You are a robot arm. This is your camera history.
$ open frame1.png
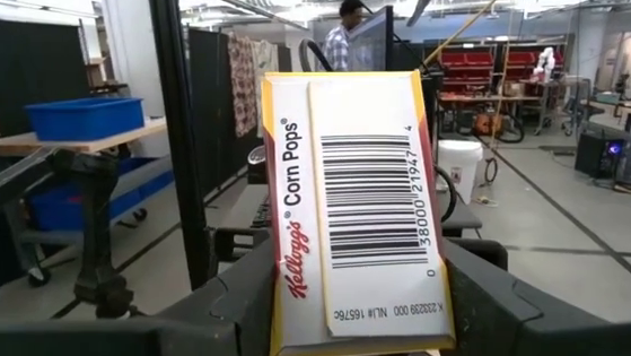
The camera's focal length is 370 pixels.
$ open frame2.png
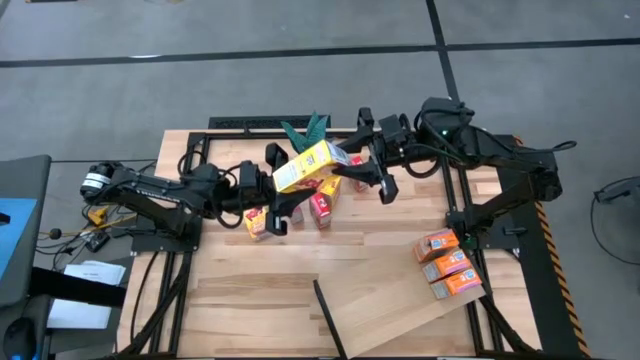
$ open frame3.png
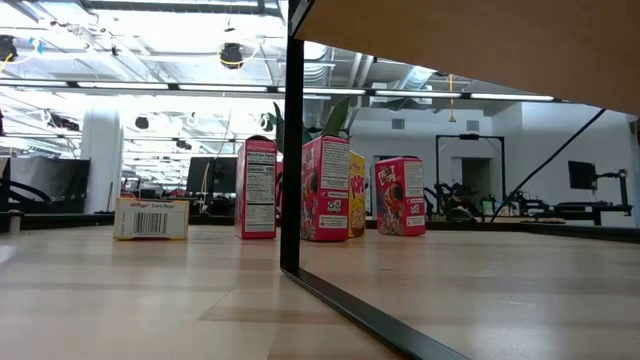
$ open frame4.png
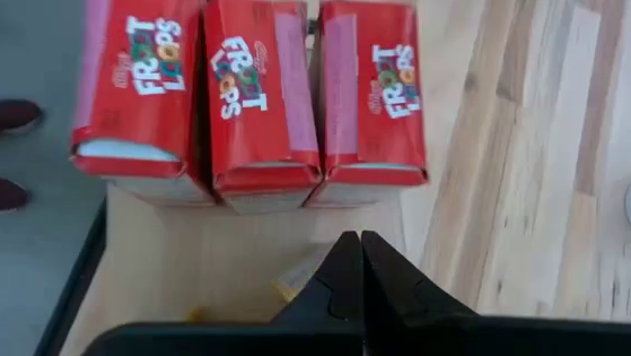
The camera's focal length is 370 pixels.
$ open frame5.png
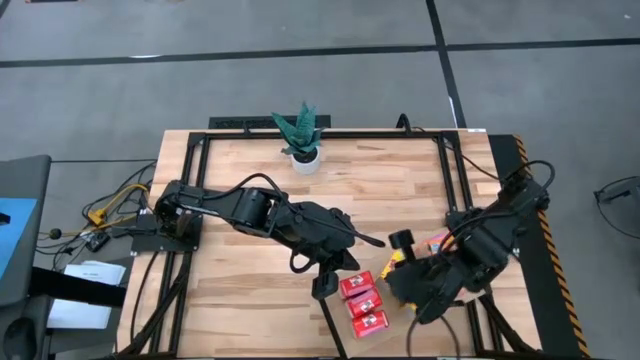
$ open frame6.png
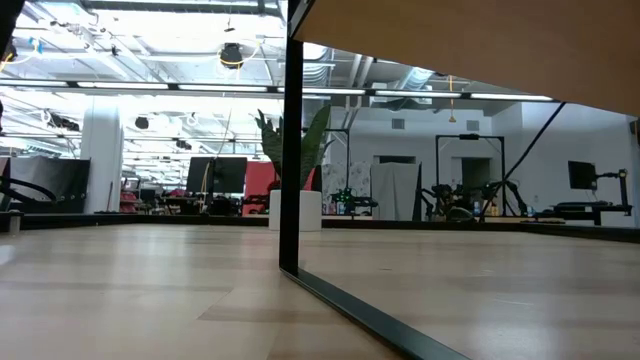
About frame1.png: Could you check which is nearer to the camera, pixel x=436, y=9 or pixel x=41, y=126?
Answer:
pixel x=41, y=126
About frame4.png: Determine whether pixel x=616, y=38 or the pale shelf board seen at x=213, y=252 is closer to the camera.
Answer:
the pale shelf board seen at x=213, y=252
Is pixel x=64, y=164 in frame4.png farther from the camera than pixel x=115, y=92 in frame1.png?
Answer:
no
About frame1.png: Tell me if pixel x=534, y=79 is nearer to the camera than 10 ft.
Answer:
no
